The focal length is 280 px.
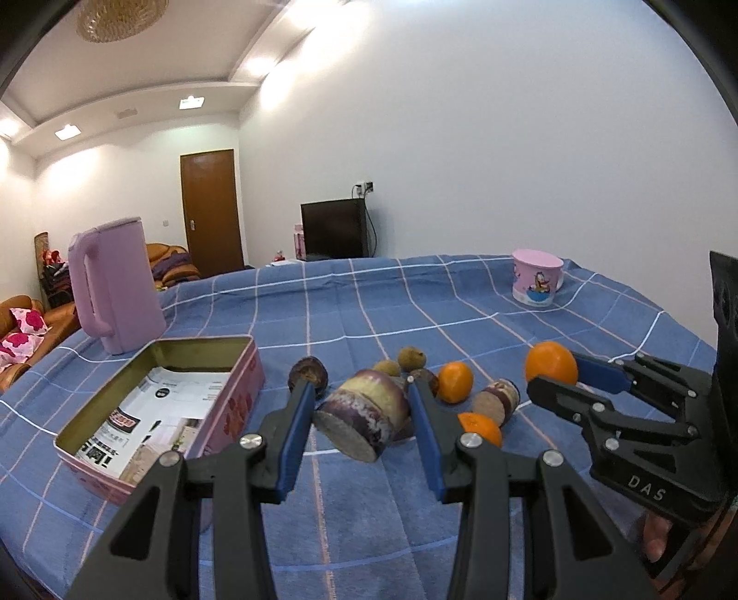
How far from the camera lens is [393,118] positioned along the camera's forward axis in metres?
1.367

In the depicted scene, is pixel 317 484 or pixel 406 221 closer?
pixel 317 484

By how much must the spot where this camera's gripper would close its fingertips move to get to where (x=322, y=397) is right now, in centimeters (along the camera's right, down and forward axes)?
(-3.6, 4.3, 12.8)

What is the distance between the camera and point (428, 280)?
508 mm

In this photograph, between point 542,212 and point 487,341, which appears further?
point 542,212

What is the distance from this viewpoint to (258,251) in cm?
379.2

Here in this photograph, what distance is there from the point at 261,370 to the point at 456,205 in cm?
129.7

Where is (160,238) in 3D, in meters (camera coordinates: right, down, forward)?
(-2.924, -1.122, 3.249)

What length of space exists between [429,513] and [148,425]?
25.8 cm

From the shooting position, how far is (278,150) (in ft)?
8.492

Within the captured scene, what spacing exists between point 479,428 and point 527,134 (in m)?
1.233

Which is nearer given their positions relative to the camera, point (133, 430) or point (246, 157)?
point (133, 430)

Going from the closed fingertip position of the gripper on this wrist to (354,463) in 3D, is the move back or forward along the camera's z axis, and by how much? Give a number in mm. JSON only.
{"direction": "forward", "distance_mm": 52}

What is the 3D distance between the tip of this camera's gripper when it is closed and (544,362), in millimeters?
110

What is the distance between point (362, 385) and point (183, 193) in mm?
4535

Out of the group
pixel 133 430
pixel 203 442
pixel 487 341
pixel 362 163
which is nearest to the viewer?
pixel 203 442

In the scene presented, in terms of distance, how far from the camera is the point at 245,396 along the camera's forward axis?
23.0 centimetres

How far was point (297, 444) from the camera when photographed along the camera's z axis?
0.282 feet

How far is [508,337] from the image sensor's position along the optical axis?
0.334 meters

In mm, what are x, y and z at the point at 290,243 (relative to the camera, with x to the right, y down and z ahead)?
(-752, -778, 2887)

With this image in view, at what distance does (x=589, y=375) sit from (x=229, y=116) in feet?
16.599

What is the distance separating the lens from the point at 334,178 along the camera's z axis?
6.534ft

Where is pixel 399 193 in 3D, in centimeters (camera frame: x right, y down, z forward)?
(22.5, -72.4, 154.7)

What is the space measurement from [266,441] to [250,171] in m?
4.144

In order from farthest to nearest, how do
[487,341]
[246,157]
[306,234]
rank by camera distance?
[246,157], [306,234], [487,341]

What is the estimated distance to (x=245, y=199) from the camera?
12.376 feet

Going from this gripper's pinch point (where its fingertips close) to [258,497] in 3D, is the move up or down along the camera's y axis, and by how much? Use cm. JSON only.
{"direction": "down", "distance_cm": 1.7}
